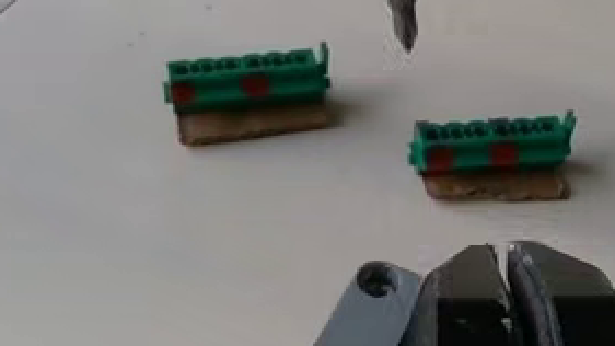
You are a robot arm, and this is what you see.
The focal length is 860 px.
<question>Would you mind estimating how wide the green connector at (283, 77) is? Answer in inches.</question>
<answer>around 0.6 in</answer>
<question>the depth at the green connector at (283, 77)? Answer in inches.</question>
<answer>around 9.7 in</answer>
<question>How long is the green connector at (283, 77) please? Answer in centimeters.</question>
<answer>around 4.6 cm</answer>
